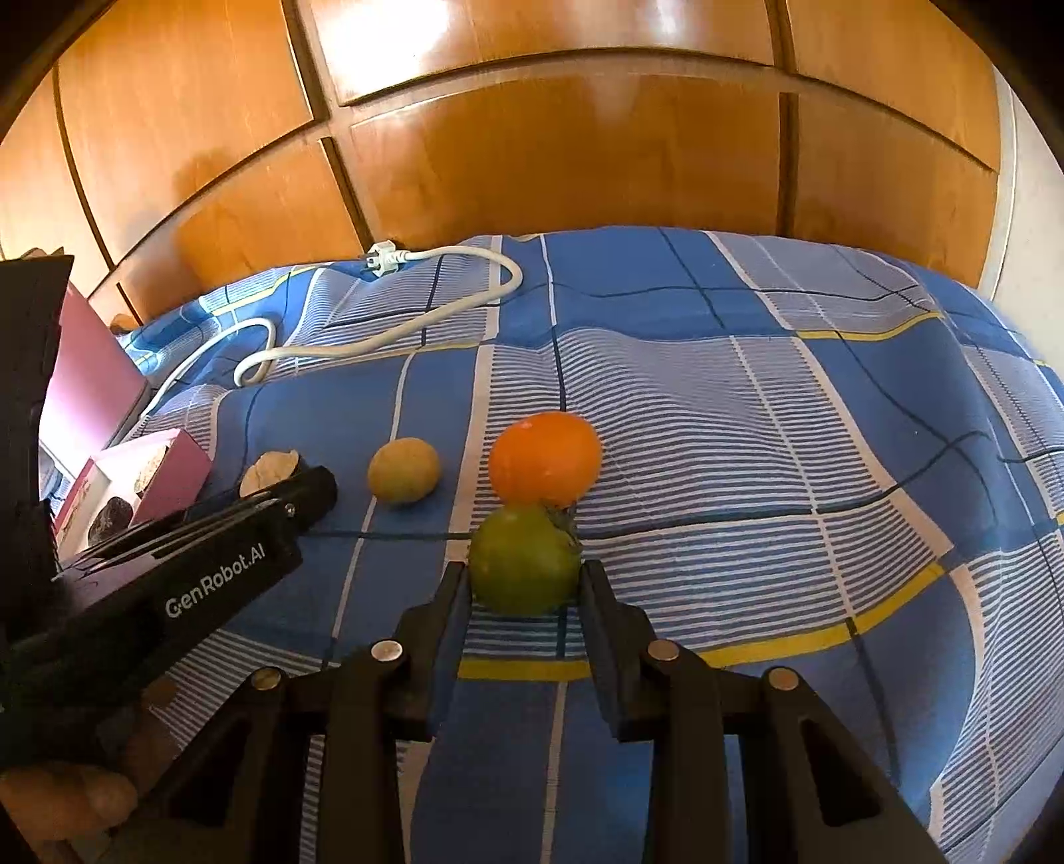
Question: Does the green fruit seen at (523, 550) measure less than 0.01 m in width?
A) Yes
B) No
Answer: B

Question: Camera directions only: what left/right, up/down and forward/back move takes the green fruit seen at (523, 550) to the small yellow fruit seen at (404, 469)?
A) right: 0.04 m; down: 0.02 m; forward: 0.04 m
B) left: 0.04 m; up: 0.02 m; forward: 0.04 m
C) left: 0.04 m; down: 0.02 m; forward: 0.04 m
D) right: 0.04 m; up: 0.02 m; forward: 0.04 m
Answer: B

